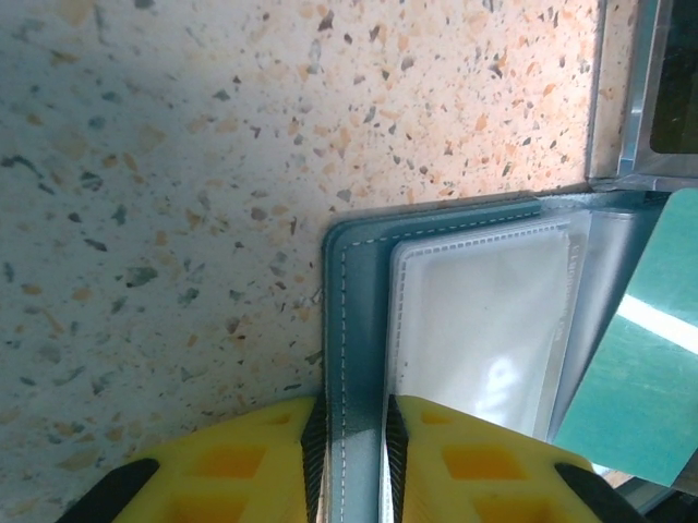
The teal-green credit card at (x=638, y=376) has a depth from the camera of 12 centimeters.
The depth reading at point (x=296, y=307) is 8 centimeters.
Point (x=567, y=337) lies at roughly 12 centimeters from the camera.
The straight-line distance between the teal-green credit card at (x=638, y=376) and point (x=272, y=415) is 10 centimeters.
